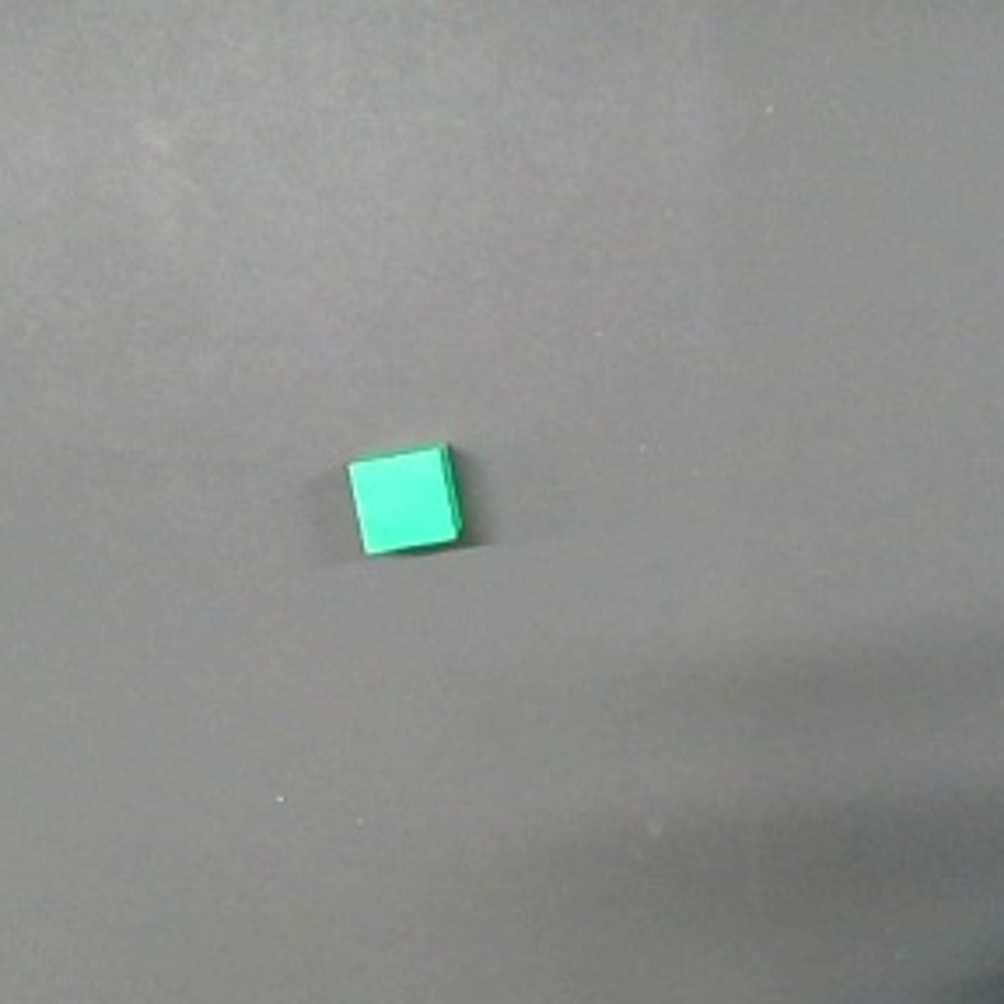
How far should the jaws open to grab the green cube?
approximately 4 centimetres

